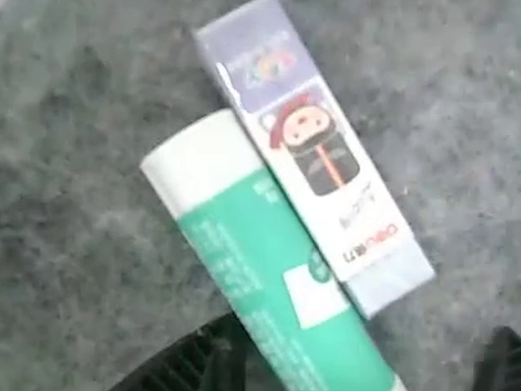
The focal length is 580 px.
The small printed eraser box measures 1.7 centimetres across.
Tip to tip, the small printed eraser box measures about 6.2 centimetres.
